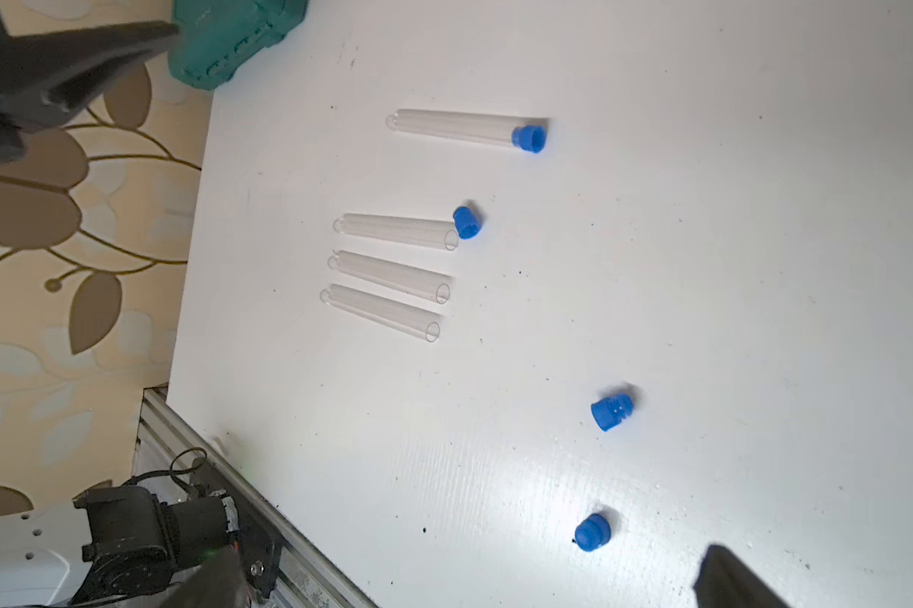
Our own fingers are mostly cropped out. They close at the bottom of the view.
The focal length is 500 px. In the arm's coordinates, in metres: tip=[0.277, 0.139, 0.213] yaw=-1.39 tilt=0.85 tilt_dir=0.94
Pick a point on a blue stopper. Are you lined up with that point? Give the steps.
Blue stopper: at (592, 533)
Going straight down, the gripper lands at: (712, 443)
Error right in the picture: about -0.061 m
Error up in the picture: about -0.051 m
Picture right, in the arm's axes = (cos(yaw), sin(yaw)) = (cos(-1.39), sin(-1.39)) = (0.180, -0.984)
Picture up, in the arm's axes = (-sin(yaw), cos(yaw)) = (0.984, 0.180)
Move = error right * picture right + error up * picture up = -0.061 * (0.180, -0.984) + (-0.051) * (0.984, 0.180) = (-0.061, 0.051) m
Target = tip + move = (0.277, 0.139) + (-0.061, 0.051) = (0.216, 0.190) m
Length of the move = sqrt((-0.061)^2 + 0.051^2) = 0.080 m
Lined up (within 0.02 m)? 0.080 >= 0.02, so no
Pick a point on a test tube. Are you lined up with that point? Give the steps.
Test tube: at (355, 301)
Going straight down, the gripper lands at: (712, 443)
Error right in the picture: about -0.288 m
Error up in the picture: about 0.086 m
Picture right, in the arm's axes = (cos(yaw), sin(yaw)) = (cos(-1.39), sin(-1.39)) = (0.180, -0.984)
Picture up, in the arm's axes = (-sin(yaw), cos(yaw)) = (0.984, 0.180)
Move = error right * picture right + error up * picture up = -0.288 * (0.180, -0.984) + 0.086 * (0.984, 0.180) = (0.033, 0.299) m
Target = tip + move = (0.277, 0.139) + (0.033, 0.299) = (0.310, 0.438) m
Length of the move = sqrt(0.033^2 + 0.299^2) = 0.301 m
Lined up (within 0.02 m)? 0.301 >= 0.02, so no
